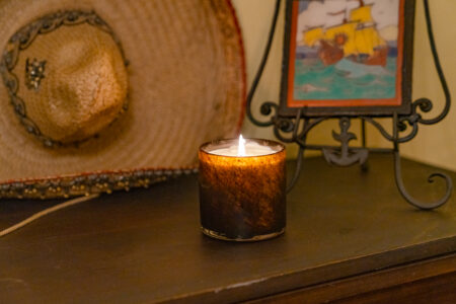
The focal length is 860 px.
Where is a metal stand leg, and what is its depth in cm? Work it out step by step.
Pixel: (430, 177)
Edges: (393, 117), (437, 207)
Apparent size = sqrt((437 - 393)^2 + (207 - 117)^2) = 100 px
Actual size ≈ 11.2 cm
Distance from the camera = focal length * actual size / apparent size = 860 * 11.2 / 100 = 96.3 cm
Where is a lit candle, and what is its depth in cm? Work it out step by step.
Pixel: (242, 188)
Edges: (240, 136), (243, 240)
Apparent size = sqrt((243 - 240)^2 + (240 - 136)^2) = 104 px
Actual size ≈ 10.6 cm
Distance from the camera = focal length * actual size / apparent size = 860 * 10.6 / 104 = 87.7 cm
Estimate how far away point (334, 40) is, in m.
1.053
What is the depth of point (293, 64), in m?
1.062
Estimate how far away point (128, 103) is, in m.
1.055
